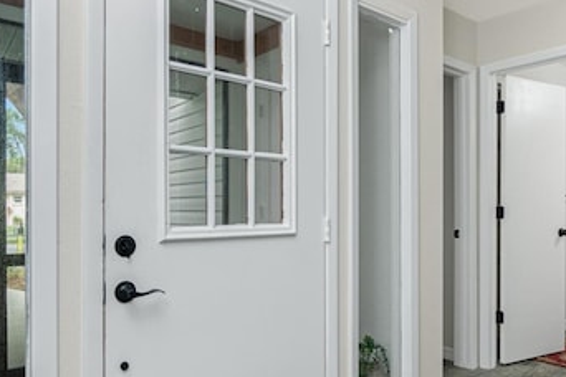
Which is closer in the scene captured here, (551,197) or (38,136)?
(38,136)

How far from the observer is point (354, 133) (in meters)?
2.13

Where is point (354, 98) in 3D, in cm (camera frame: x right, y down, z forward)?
(32, -40, 214)

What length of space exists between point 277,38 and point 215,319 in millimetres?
1122

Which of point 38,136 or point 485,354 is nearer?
point 38,136

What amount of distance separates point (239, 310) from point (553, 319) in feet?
10.3

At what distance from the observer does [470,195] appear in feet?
11.4

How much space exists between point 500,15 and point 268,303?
289 centimetres

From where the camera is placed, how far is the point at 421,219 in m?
2.51

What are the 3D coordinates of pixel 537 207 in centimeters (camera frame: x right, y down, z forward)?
(197, 15, 369)

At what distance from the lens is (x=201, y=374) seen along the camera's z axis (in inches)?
63.0

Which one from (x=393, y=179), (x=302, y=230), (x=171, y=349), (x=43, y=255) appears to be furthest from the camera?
(x=393, y=179)

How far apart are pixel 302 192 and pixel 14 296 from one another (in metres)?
1.09

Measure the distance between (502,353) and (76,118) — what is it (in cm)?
335

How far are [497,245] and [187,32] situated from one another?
2822mm

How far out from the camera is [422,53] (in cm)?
257

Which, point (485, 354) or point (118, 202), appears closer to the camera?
point (118, 202)

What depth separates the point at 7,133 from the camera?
1.30 meters

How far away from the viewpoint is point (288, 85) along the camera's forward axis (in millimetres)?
1899

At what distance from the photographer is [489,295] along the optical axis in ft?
11.2

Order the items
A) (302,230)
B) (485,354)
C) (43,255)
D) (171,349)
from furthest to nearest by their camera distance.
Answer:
1. (485,354)
2. (302,230)
3. (171,349)
4. (43,255)

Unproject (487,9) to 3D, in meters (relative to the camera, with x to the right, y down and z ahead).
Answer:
(1.43, -1.25, 3.38)

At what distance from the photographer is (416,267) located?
2447 millimetres
